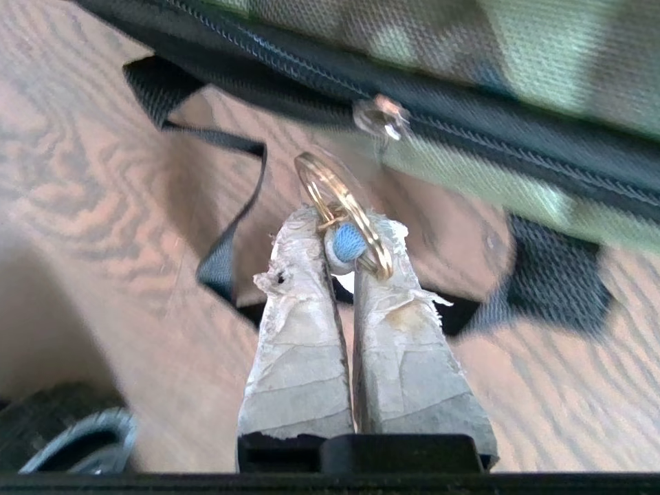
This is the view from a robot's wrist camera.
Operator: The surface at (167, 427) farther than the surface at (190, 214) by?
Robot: 5.5cm.
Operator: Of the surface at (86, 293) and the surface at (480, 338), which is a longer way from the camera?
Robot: The surface at (86, 293).
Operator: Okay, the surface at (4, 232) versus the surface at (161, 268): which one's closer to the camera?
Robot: The surface at (161, 268).
